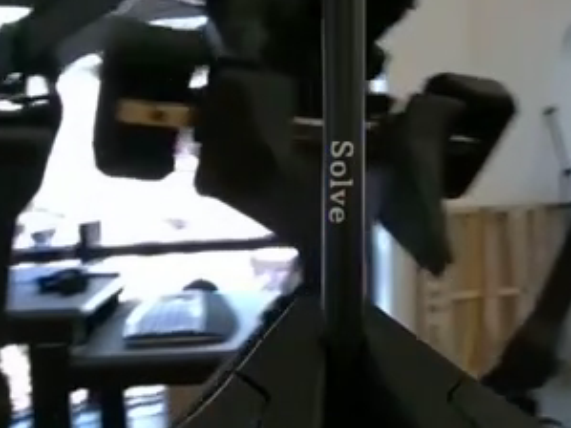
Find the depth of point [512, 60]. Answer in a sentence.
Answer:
I'd say 144.2 inches.
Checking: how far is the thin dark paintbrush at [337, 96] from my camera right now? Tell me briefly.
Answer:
Estimated at 3.5 inches.
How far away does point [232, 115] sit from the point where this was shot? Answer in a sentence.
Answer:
The depth is 9.1 inches.
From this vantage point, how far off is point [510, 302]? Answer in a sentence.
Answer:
It's about 145.0 inches away.
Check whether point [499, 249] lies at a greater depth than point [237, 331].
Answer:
Yep.
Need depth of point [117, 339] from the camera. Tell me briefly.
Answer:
Close to 43.2 inches.
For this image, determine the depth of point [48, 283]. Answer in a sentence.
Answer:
Its depth is about 46.4 inches.
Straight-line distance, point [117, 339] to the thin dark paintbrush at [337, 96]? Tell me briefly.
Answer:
42.6 inches or so.
